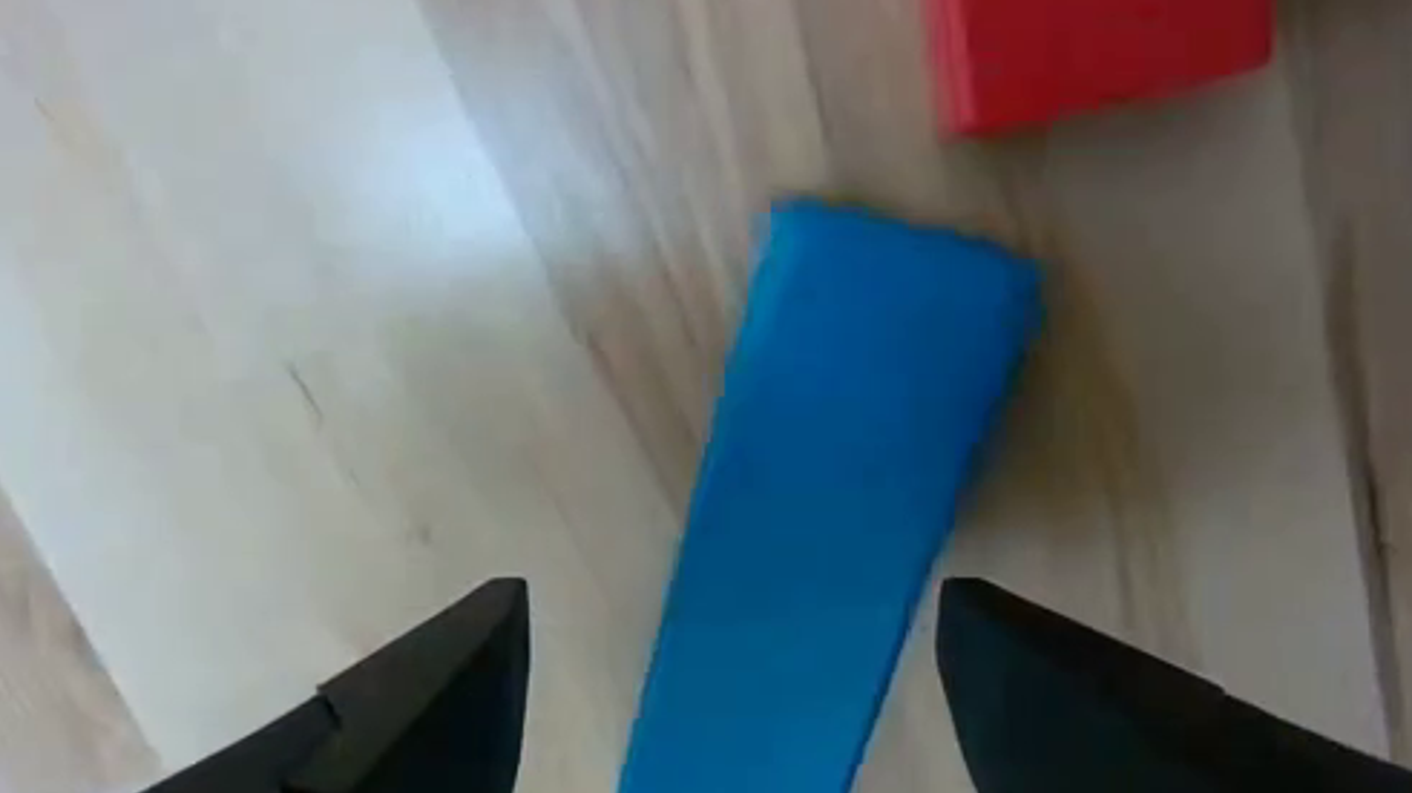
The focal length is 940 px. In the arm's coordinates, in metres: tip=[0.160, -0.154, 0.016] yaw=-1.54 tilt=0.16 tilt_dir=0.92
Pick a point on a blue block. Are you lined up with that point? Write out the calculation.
Blue block: at (821, 544)
Where the gripper would land: (729, 603)
Offset right in the picture ≈ 0.010 m
Offset up in the picture ≈ 0.009 m
Picture right, in the arm's axes = (cos(yaw), sin(yaw)) = (cos(-1.54), sin(-1.54)) = (0.031, -1.000)
Picture up, in the arm's axes = (-sin(yaw), cos(yaw)) = (1.000, 0.031)
Move = offset right · picture right + offset up · picture up = 0.010 · (0.031, -1.000) + 0.009 · (1.000, 0.031) = (0.009, -0.010) m
Goal = tip + move = (0.160, -0.154) + (0.009, -0.010) = (0.169, -0.164) m
Distance to move = √(0.009² + (-0.010)²) = 0.013 m
Lined up (within 0.02 m)? 0.013 < 0.02, so yes
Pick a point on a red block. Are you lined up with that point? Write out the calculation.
Red block: at (1099, 27)
Where the gripper would land: (729, 603)
Offset right in the picture ≈ 0.034 m
Offset up in the picture ≈ 0.064 m
Picture right, in the arm's axes = (cos(yaw), sin(yaw)) = (cos(-1.54), sin(-1.54)) = (0.031, -1.000)
Picture up, in the arm's axes = (-sin(yaw), cos(yaw)) = (1.000, 0.031)
Move = offset right · picture right + offset up · picture up = 0.034 · (0.031, -1.000) + 0.064 · (1.000, 0.031) = (0.065, -0.032) m
Goal = tip + move = (0.160, -0.154) + (0.065, -0.032) = (0.225, -0.186) m
Distance to move = √(0.065² + (-0.032)²) = 0.072 m
Lined up (within 0.02 m)? 0.072 ≥ 0.02, so no
